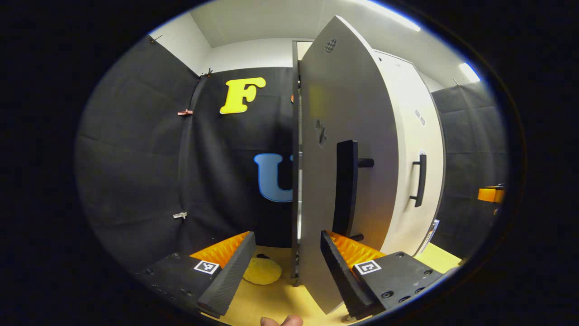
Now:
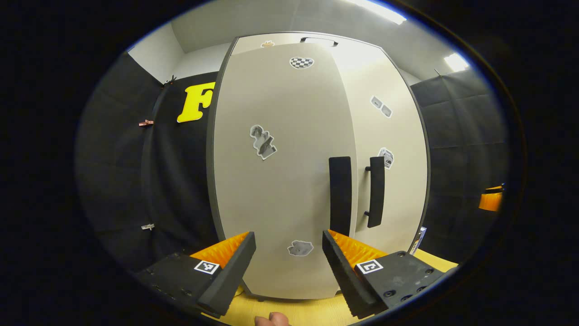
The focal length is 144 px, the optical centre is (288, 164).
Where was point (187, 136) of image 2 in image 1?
[230, 127]
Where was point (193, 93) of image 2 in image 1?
[235, 86]
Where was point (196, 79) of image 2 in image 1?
[234, 73]
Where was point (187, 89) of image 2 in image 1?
[228, 83]
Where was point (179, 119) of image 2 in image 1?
[222, 111]
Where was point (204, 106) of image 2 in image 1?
[248, 100]
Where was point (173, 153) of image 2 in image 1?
[215, 143]
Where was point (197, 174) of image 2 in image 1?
[241, 165]
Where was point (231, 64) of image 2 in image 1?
[302, 67]
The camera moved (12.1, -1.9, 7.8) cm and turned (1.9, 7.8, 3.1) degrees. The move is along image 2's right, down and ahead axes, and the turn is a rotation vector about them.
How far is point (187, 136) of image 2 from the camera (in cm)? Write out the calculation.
Match in image 1: (230, 127)
Lens distortion: too large to triangulate
Depth ≈ 67.0 cm
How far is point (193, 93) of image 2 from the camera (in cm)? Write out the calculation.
Match in image 1: (235, 86)
Lens distortion: too large to triangulate
Depth ≈ 69.3 cm
